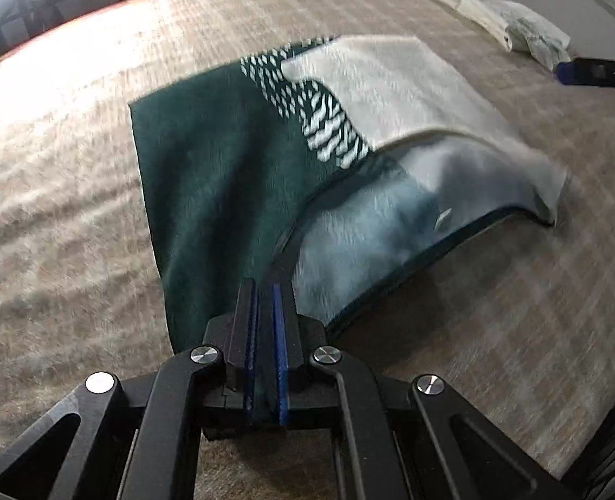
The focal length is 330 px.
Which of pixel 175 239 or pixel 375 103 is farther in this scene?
pixel 375 103

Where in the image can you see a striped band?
[323,122]

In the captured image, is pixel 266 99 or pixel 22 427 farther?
pixel 266 99

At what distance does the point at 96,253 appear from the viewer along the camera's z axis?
14.6cm

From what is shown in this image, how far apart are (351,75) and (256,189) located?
0.381 ft

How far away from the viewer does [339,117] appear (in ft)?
0.63

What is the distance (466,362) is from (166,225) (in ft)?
0.54

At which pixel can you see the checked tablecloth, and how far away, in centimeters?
[18,199], 15.3 centimeters

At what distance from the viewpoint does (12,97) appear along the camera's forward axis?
19.9cm

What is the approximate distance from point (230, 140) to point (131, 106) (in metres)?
0.09

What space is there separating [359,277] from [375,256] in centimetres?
1.2

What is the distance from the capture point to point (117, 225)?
15.4 cm

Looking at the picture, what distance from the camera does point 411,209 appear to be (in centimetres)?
16.1

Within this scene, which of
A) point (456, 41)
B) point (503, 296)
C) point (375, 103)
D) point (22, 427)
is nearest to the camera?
point (22, 427)

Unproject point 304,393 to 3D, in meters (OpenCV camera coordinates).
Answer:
(0.000, 0.035, 0.076)

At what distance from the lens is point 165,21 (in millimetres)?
271

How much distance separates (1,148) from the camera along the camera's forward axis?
0.17 metres

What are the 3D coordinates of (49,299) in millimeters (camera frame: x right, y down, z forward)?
(-130, 31, 131)

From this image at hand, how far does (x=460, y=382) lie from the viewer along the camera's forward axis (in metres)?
0.14
